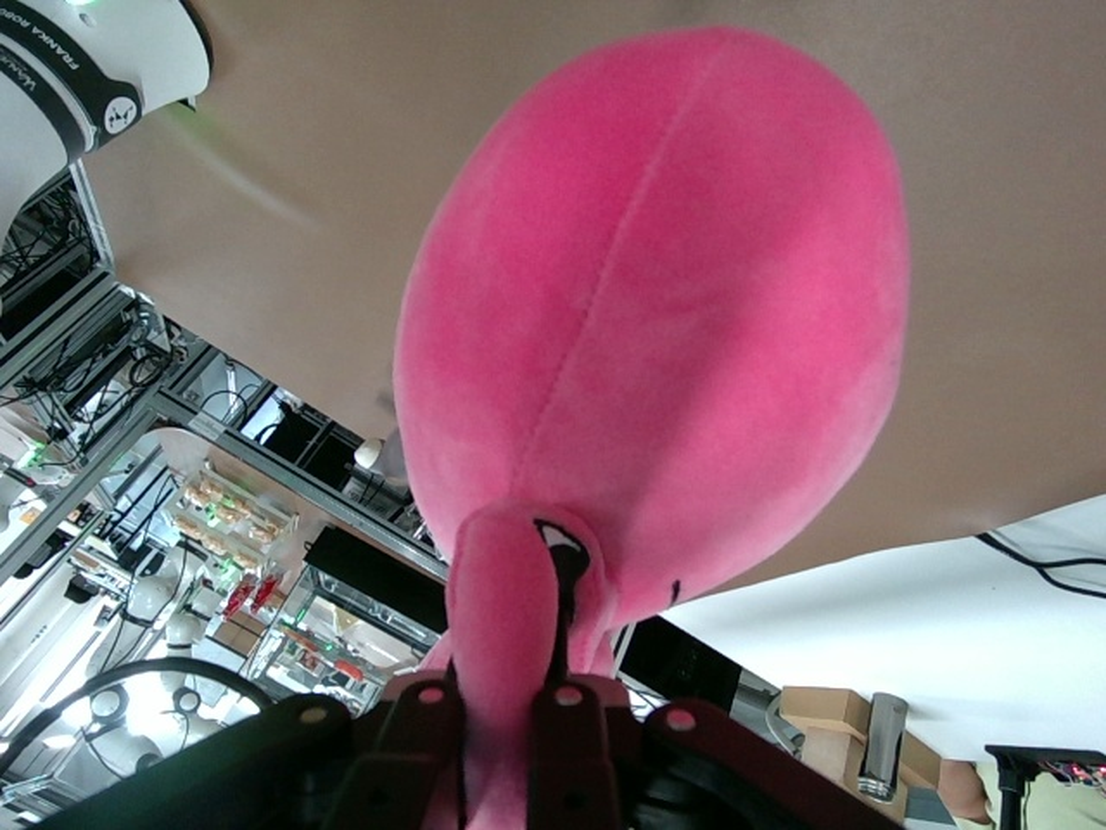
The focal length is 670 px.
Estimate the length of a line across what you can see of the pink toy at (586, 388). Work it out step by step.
True span ≈ 12.2 cm
Opposite edges: (426, 237), (765, 558)
Span in the image = √((765 − 426)² + (558 − 237)²) = 467 px
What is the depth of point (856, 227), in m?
0.162
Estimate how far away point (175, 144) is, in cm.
74.7
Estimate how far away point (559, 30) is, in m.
0.478
